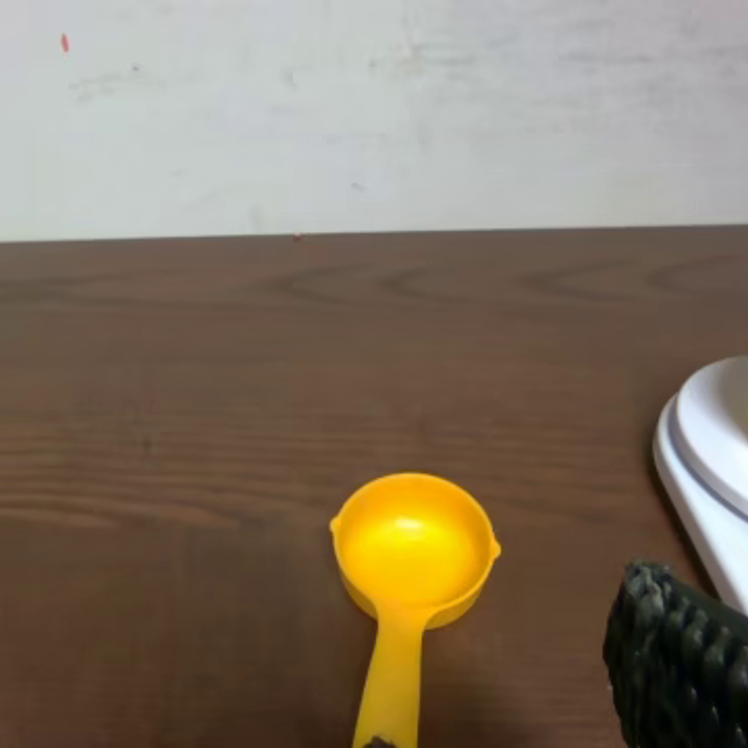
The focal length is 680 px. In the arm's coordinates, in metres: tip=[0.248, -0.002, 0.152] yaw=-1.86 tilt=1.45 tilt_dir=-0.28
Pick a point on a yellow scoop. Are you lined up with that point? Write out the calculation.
Yellow scoop: pixel (412, 568)
Spot straight below the gripper: below the picture
Gap right in the picture ~ 0.042 m
Gap up in the picture ~ 0.132 m
Picture right, in the arm's axes = (cos(yaw), sin(yaw)) = (cos(-1.86), sin(-1.86)) = (-0.285, -0.958)
Picture up, in the arm's axes = (-sin(yaw), cos(yaw)) = (0.958, -0.285)
Move = gap right * picture right + gap up * picture up = 0.042 * (-0.285, -0.958) + 0.132 * (0.958, -0.285) = (0.114, -0.078) m
New position = tip + move = (0.248, -0.002) + (0.114, -0.078) = (0.362, -0.080) m
Distance to move = sqrt(0.114**2 + (-0.078)**2) = 0.138 m
Lined up (within 0.02 m)? 0.138 >= 0.02, so no
